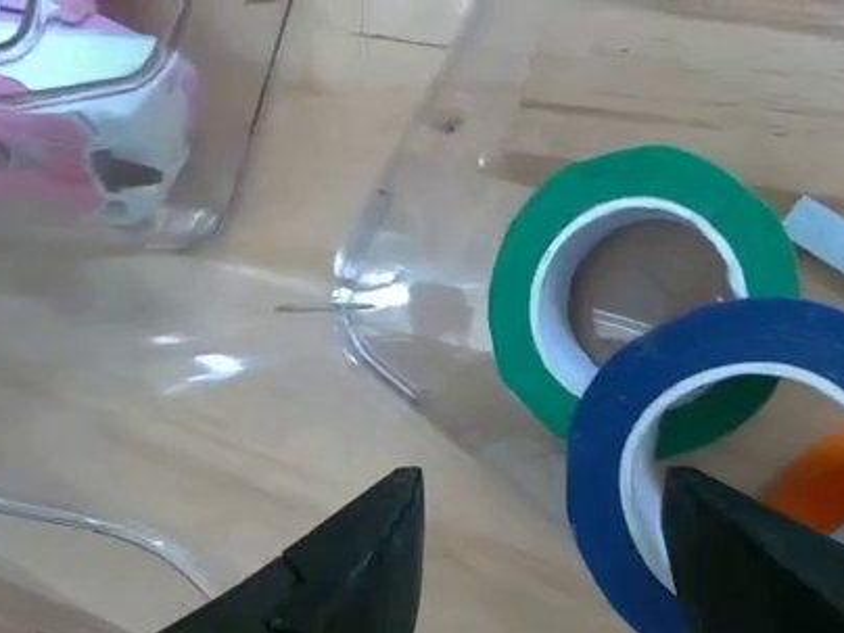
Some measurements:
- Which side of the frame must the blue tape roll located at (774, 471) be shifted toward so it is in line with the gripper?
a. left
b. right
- a. left
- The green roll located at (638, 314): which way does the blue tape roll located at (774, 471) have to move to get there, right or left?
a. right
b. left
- b. left
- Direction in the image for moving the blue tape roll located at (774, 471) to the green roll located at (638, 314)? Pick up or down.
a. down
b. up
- b. up
